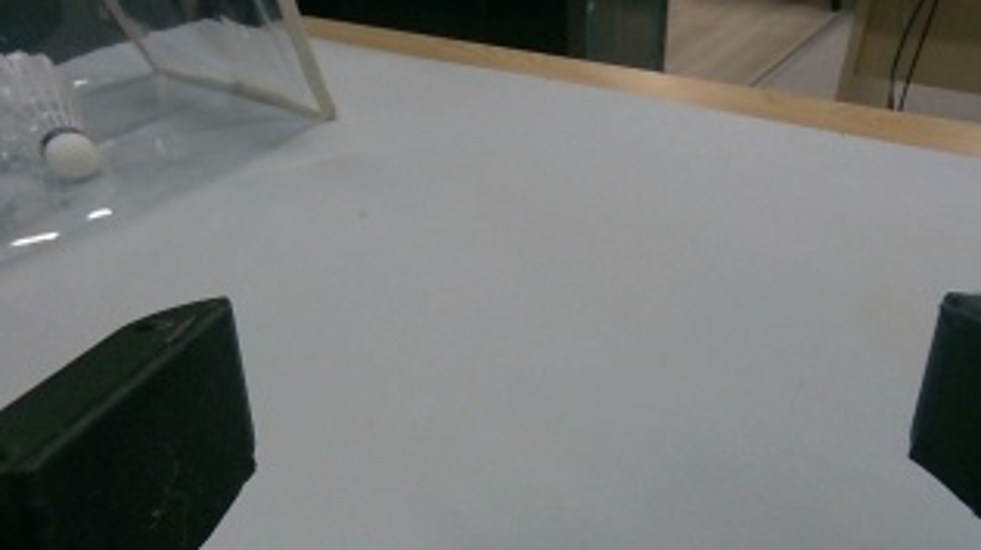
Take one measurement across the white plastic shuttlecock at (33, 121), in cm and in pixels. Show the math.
Actual size ~ 5.4 cm
Edges: (10, 143), (69, 88)
Size in the image = sqrt((69 - 10)**2 + (143 - 88)**2) = 81 px
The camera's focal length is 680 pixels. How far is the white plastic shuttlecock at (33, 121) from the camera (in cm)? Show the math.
Depth = focal length * actual size / size in the image = 680 * 5.4 / 81 = 45.3 cm
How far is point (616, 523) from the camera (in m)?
0.197
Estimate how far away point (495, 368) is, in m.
0.250
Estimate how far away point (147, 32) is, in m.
0.511
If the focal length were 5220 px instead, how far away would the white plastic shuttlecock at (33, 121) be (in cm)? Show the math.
Depth = focal length * actual size / size in the image = 5220 * 5.4 / 81 = 348.0 cm
